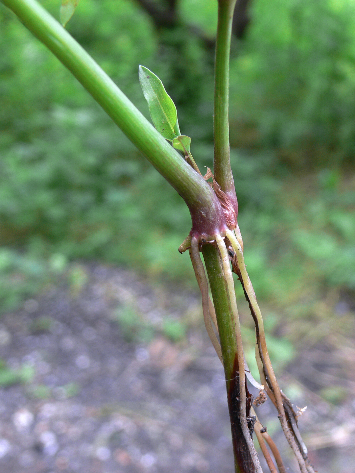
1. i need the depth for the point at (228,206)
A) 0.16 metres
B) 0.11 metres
A
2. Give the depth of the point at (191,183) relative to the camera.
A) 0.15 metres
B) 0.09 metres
A
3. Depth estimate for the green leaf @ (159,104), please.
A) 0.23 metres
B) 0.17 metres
B
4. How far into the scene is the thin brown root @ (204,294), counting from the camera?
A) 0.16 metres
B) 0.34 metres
A
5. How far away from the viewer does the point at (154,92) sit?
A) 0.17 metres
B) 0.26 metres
A
